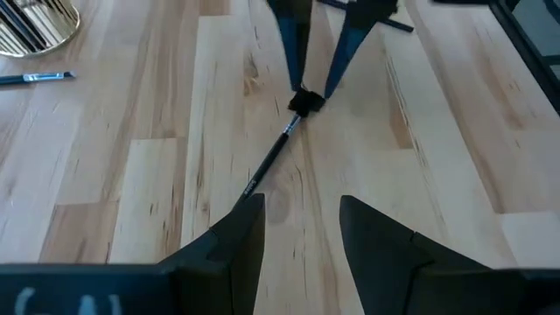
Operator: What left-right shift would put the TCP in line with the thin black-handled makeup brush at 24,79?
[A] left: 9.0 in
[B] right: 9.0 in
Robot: A
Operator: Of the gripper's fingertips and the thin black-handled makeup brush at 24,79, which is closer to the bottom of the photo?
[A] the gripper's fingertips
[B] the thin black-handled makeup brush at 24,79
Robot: A
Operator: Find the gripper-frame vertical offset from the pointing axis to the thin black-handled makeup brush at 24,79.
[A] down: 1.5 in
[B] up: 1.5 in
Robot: B
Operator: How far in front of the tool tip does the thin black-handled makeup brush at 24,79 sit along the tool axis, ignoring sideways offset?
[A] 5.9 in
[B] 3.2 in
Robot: A
